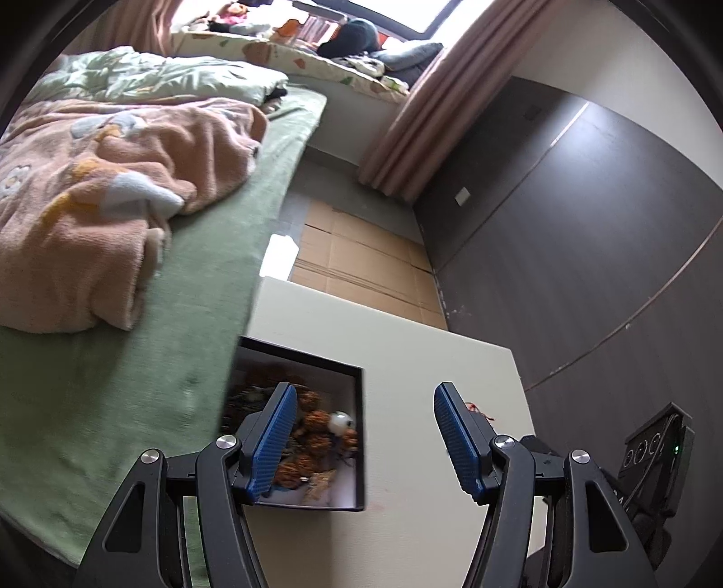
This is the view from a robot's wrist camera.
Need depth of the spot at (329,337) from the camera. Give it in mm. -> 298
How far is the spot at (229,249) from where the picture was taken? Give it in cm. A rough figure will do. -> 30
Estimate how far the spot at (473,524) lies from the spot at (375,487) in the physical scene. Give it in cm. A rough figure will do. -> 14
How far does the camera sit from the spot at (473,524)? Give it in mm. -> 231
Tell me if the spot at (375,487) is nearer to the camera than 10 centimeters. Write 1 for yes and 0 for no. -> 0
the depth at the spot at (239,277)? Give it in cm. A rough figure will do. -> 28
